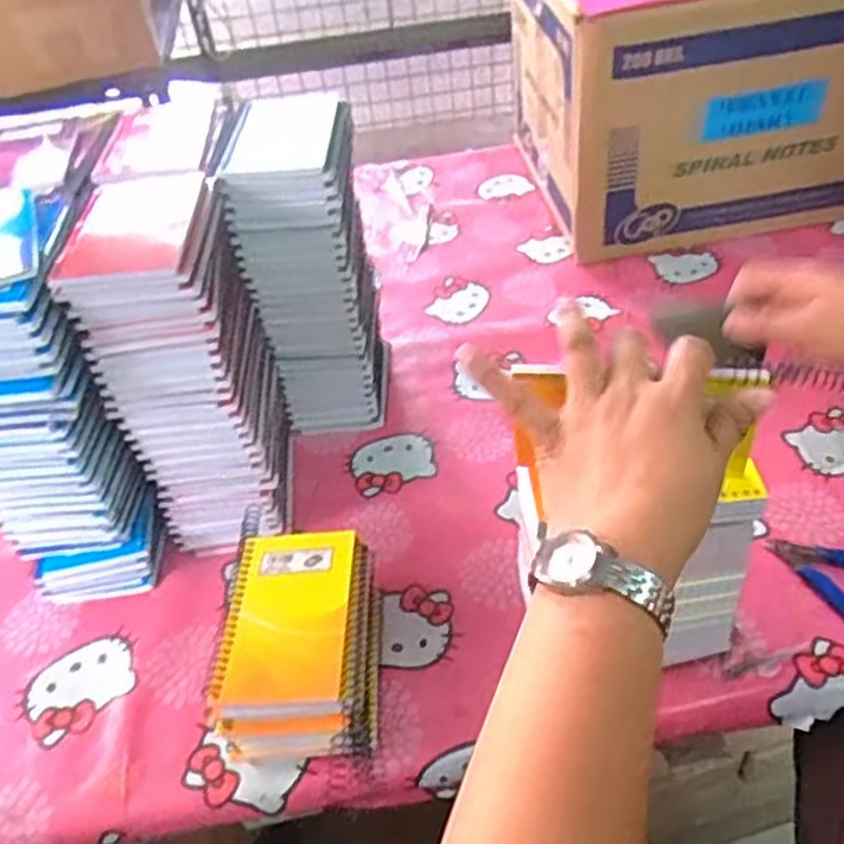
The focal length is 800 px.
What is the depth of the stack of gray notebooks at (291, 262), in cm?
73.8
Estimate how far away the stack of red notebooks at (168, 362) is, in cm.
64.8
